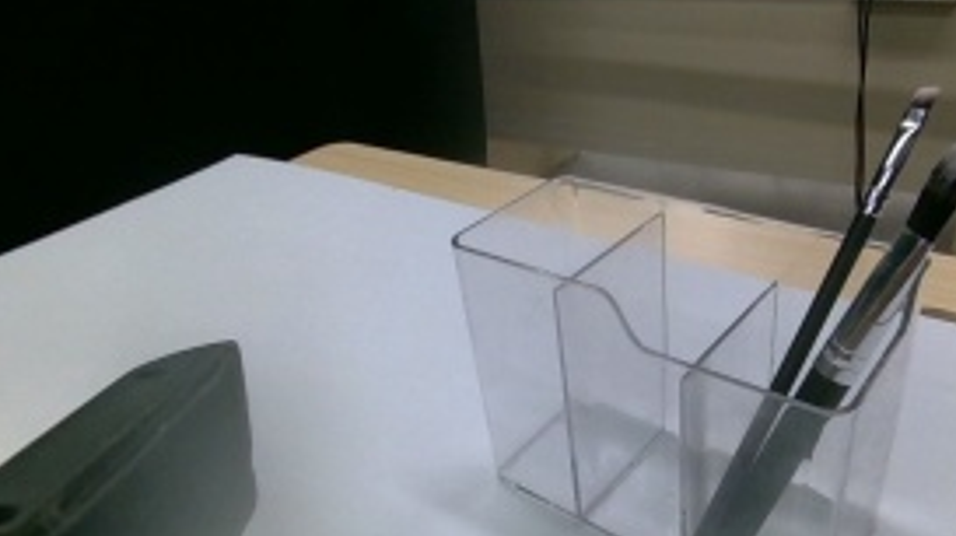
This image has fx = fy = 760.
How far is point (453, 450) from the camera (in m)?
0.306
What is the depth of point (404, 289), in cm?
42.0
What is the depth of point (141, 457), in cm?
6.8
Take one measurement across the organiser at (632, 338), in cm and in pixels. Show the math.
Physical span ≈ 9.6 cm
Edges: (609, 535), (707, 265)
Apparent span = √((707 − 609)² + (535 − 265)²) = 287 px
